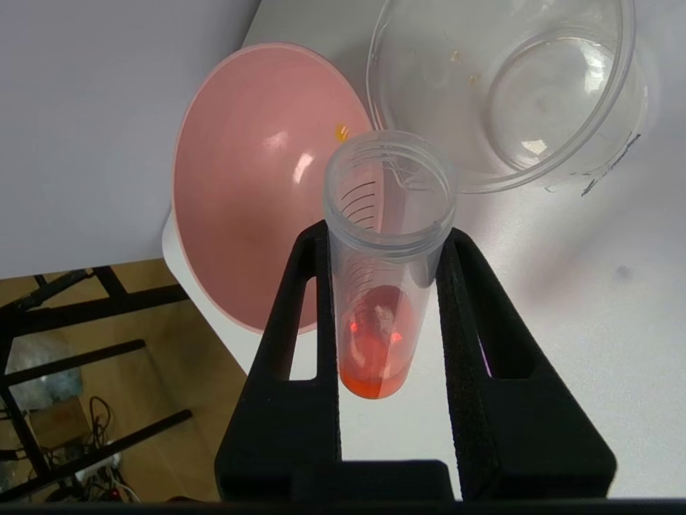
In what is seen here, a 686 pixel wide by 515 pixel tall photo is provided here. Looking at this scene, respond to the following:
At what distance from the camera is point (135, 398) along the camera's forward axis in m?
1.957

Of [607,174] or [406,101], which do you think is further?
[607,174]

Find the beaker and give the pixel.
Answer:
[501,94]

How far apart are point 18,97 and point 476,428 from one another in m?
0.305

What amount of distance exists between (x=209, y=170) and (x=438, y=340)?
0.176 m

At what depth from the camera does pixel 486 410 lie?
73mm

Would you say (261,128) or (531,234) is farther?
(261,128)

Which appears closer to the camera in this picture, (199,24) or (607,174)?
(607,174)

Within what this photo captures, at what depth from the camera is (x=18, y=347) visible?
2.240m

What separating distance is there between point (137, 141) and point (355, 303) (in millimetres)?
280

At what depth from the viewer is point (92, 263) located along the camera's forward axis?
39.2cm

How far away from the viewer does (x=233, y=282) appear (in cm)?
28.3

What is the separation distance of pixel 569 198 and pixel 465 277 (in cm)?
14.4

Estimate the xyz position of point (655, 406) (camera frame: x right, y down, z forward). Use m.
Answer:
(0.146, 0.070, 0.213)

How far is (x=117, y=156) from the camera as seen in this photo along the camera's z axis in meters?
0.334

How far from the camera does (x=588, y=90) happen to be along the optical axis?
0.693ft

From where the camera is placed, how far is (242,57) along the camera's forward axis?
236 mm

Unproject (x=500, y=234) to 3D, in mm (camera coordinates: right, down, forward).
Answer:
(84, -12, 245)
